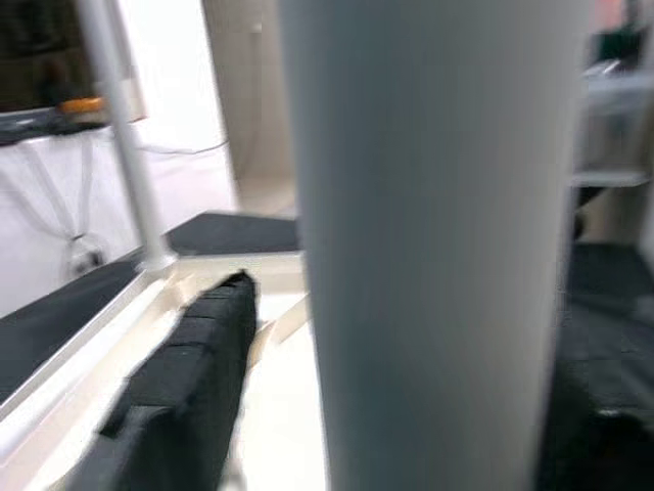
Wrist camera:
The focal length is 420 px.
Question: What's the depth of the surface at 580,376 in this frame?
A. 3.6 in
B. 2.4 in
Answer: B. 2.4 in

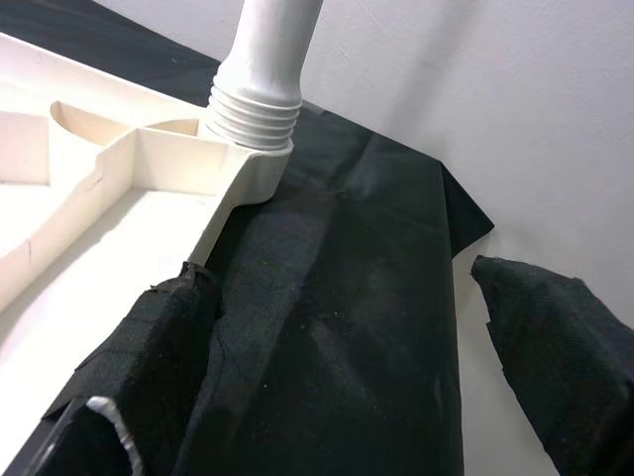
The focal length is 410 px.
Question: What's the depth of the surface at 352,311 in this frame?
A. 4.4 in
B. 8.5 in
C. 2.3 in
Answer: B. 8.5 in

